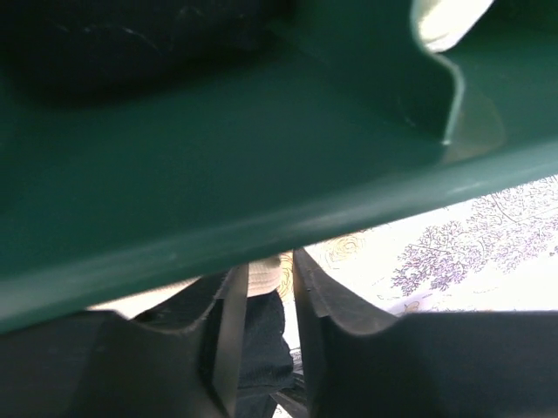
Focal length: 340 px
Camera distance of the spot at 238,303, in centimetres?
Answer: 11.5 centimetres
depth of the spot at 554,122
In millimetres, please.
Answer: 48 millimetres
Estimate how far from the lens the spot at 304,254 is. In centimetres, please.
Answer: 12.9 centimetres
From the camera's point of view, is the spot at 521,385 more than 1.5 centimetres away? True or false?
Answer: true
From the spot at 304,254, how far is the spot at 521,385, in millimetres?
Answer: 101 millimetres
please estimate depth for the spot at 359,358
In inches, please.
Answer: 1.8 inches
